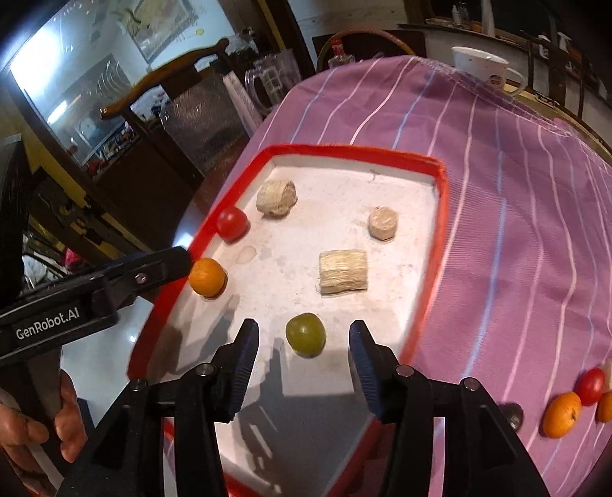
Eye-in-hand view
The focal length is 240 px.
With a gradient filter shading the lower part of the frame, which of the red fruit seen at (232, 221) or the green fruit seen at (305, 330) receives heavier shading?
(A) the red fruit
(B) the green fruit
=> B
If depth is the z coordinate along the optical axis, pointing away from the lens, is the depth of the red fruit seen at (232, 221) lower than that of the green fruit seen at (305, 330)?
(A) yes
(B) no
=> B
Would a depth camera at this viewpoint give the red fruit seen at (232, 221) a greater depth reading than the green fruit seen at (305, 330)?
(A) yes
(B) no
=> A
